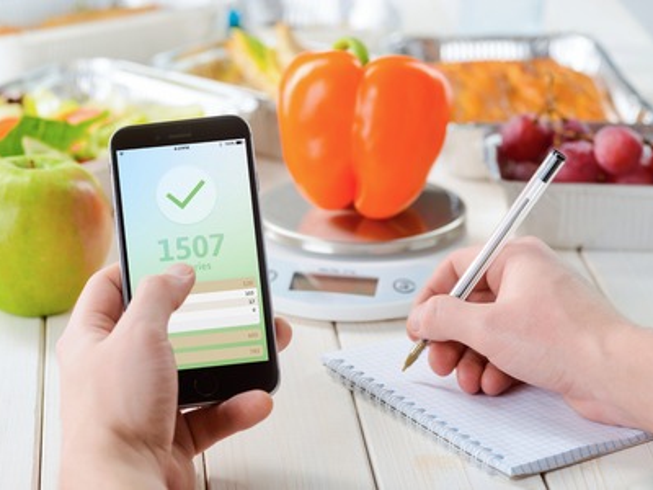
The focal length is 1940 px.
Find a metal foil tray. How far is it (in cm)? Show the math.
Position in the image: (539, 49)
Opposite edges: (392, 40), (650, 105)
Apparent size = √((650 − 392)² + (105 − 40)²) = 266 px
Actual size ≈ 20.6 cm
Depth = focal length × actual size ÷ apparent size = 1940 × 20.6 ÷ 266 = 150.2 cm
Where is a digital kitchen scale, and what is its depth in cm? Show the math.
Position in the image: (355, 255)
Opposite edges: (268, 265), (462, 236)
Apparent size = √((462 − 268)² + (265 − 236)²) = 196 px
Actual size ≈ 11.6 cm
Depth = focal length × actual size ÷ apparent size = 1940 × 11.6 ÷ 196 = 114.8 cm
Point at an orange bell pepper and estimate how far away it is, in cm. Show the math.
Position in the image: (361, 128)
Opposite edges: (284, 71), (426, 177)
Apparent size = √((426 − 284)² + (177 − 71)²) = 177 px
Actual size ≈ 10.6 cm
Depth = focal length × actual size ÷ apparent size = 1940 × 10.6 ÷ 177 = 116.2 cm
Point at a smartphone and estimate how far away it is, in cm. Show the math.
Position in the image: (204, 234)
Opposite edges: (168, 123), (234, 394)
Apparent size = √((234 − 168)² + (394 − 123)²) = 279 px
Actual size ≈ 13.5 cm
Depth = focal length × actual size ÷ apparent size = 1940 × 13.5 ÷ 279 = 93.9 cm
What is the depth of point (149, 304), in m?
0.839
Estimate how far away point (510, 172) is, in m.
1.172
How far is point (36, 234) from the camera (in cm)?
105.7
